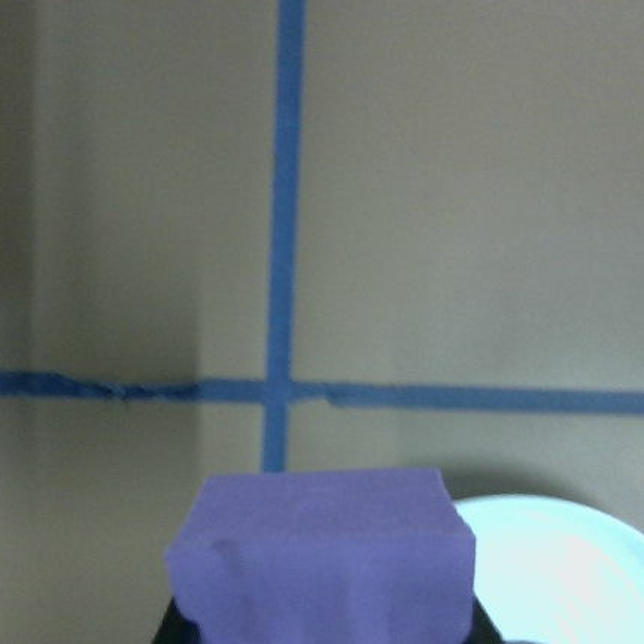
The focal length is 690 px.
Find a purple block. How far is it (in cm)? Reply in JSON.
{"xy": [321, 582], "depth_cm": 12.5}
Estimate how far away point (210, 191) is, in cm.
25.9
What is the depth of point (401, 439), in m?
0.28
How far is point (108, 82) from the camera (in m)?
0.25
